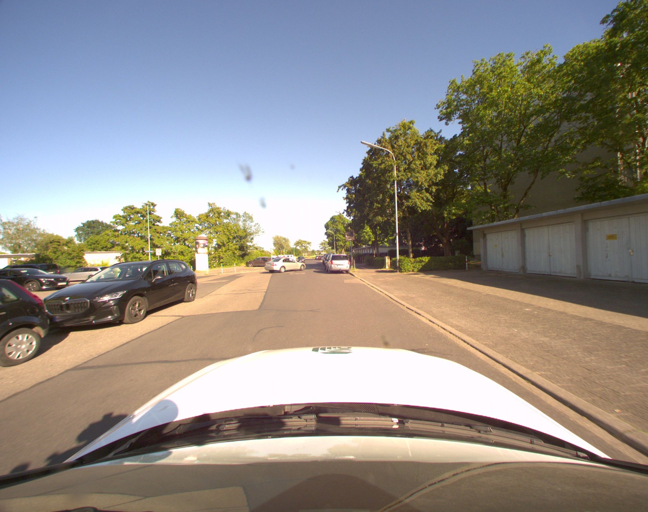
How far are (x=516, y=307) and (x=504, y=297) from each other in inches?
40.9

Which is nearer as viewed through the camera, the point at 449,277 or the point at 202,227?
the point at 449,277

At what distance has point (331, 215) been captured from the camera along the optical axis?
76.4 m

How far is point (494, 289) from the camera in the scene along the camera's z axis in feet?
25.9

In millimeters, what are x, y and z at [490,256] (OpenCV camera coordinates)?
(10044, 90, 15082)

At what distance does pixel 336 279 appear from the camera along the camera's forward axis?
44.9 ft

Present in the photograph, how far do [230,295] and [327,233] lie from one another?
69150 millimetres

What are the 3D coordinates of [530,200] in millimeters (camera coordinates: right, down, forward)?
(19013, -5057, 22827)

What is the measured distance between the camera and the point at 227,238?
126 feet

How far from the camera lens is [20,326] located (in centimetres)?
395

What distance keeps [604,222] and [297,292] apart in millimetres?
11600

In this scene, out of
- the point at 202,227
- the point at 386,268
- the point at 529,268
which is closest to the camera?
the point at 529,268

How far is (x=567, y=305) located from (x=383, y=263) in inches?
628

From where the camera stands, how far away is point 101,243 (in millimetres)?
74368

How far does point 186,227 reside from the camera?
3442cm

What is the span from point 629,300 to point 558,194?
828 inches

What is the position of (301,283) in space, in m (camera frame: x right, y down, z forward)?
(-1.35, 1.41, 11.96)

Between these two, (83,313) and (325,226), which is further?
(325,226)

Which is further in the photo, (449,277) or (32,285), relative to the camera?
(449,277)

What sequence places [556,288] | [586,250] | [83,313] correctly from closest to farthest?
1. [83,313]
2. [556,288]
3. [586,250]

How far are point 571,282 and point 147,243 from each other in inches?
1526

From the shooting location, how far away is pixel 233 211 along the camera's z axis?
146 feet

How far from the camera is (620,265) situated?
28.0 feet
